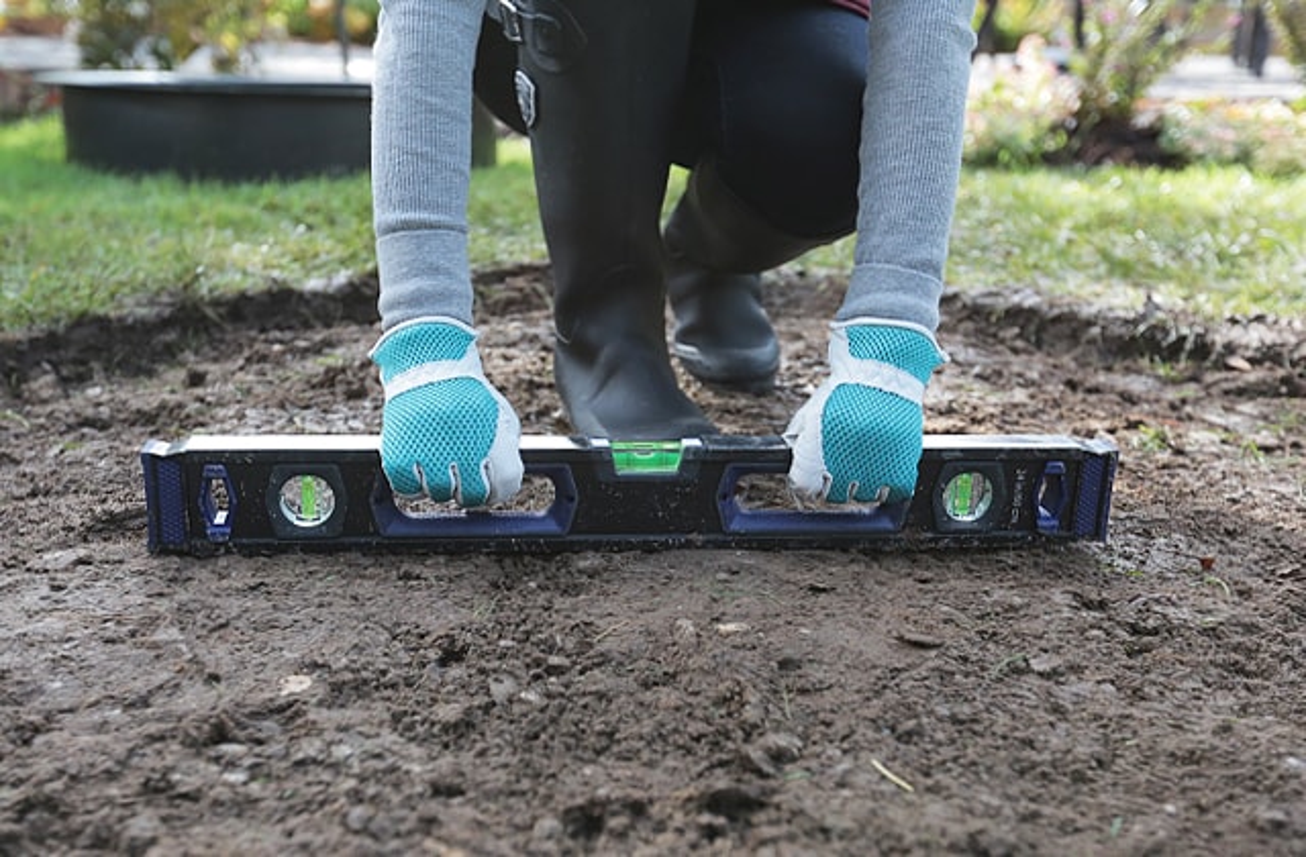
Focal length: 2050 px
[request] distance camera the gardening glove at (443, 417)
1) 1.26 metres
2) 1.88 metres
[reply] 1) 1.26 metres
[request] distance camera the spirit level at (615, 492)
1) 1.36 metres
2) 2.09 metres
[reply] 1) 1.36 metres
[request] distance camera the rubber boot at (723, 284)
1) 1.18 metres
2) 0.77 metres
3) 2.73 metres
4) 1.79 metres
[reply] 4) 1.79 metres
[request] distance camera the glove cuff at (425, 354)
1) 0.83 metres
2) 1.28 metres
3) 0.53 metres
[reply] 2) 1.28 metres
